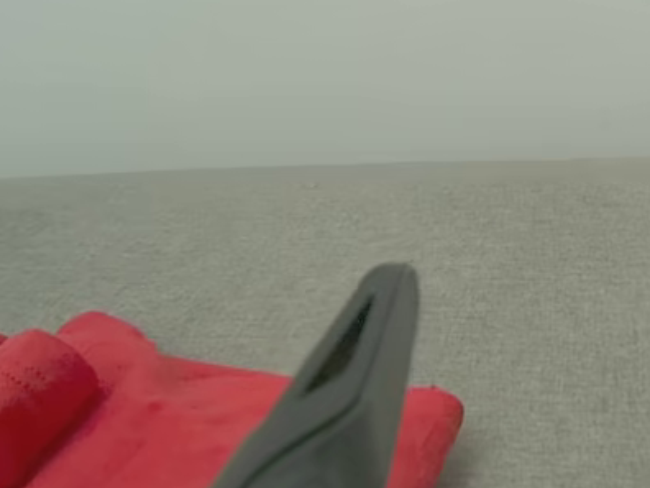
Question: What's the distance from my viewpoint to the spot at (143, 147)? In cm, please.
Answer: 83.5 cm

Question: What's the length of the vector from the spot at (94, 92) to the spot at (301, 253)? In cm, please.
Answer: 44.8 cm

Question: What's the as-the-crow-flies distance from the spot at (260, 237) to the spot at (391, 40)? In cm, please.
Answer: 29.9 cm

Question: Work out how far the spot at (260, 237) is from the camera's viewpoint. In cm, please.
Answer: 47.7 cm

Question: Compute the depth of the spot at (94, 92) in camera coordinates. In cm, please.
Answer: 82.5 cm

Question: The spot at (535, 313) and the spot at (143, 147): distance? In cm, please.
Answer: 56.0 cm

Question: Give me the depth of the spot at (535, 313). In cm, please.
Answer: 35.2 cm

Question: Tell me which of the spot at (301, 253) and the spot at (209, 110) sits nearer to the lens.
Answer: The spot at (301, 253)

